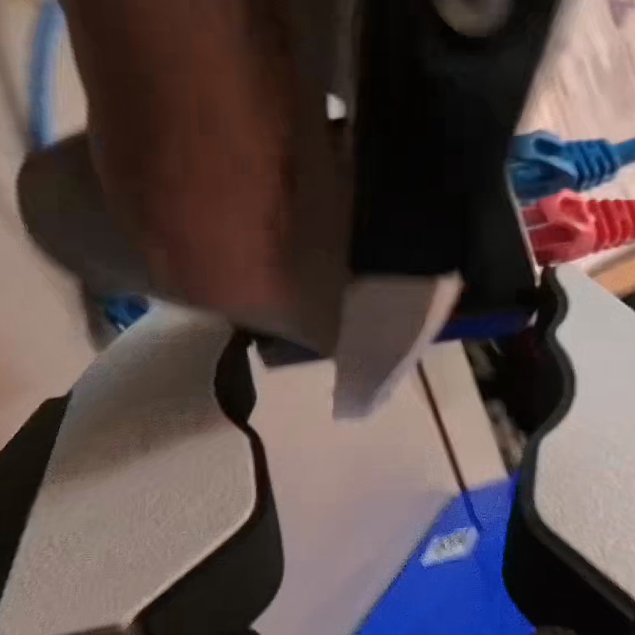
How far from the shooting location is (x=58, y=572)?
0.233 feet

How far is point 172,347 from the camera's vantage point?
4.08 inches

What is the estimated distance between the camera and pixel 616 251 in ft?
1.512

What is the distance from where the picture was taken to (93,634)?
65 millimetres

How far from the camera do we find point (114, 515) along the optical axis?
0.076 metres

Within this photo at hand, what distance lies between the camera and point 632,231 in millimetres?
129

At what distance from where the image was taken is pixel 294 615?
0.896 ft

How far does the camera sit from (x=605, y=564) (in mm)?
64

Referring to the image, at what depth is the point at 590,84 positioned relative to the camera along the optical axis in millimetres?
436
